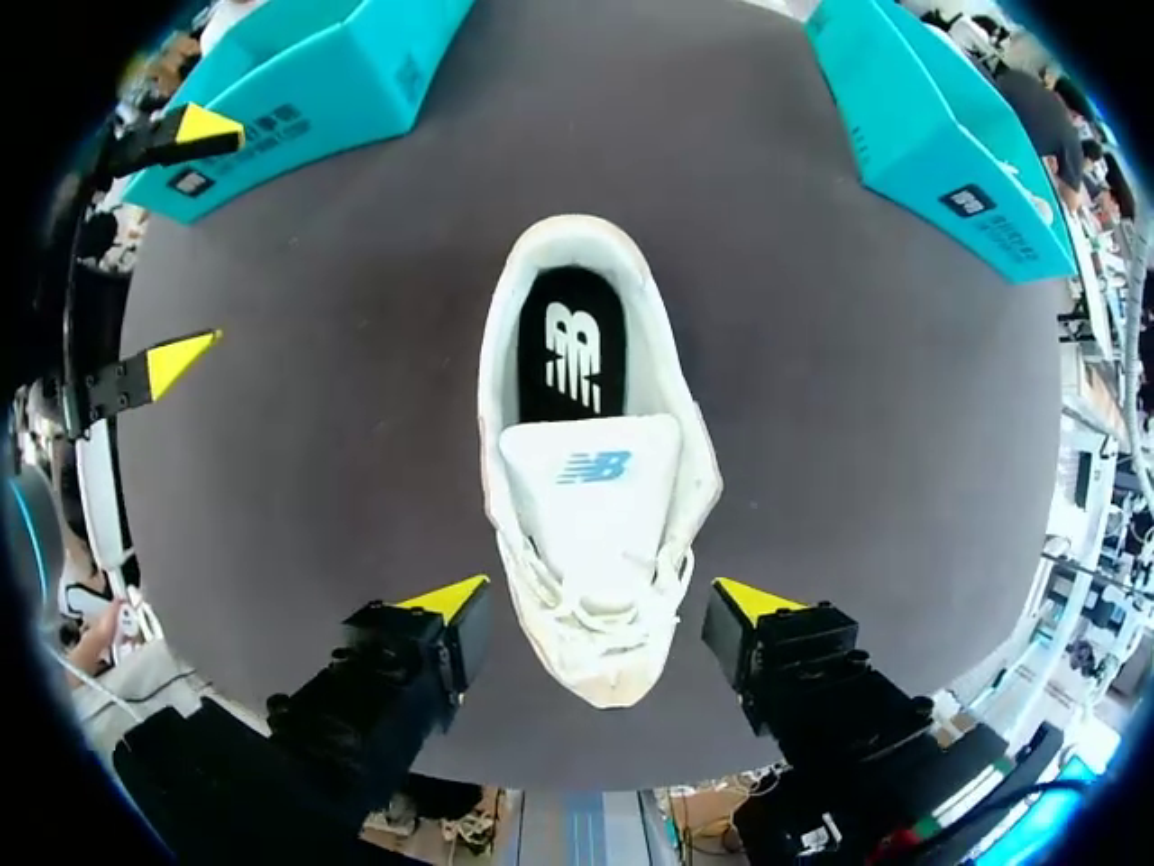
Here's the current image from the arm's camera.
Prompt: Nearer to camera: the black insole, or the tongue?
Response: The tongue is closer.

Prompt: Estimate the tongue's real width, not how big it looks in the image.
Response: 0.063 m wide.

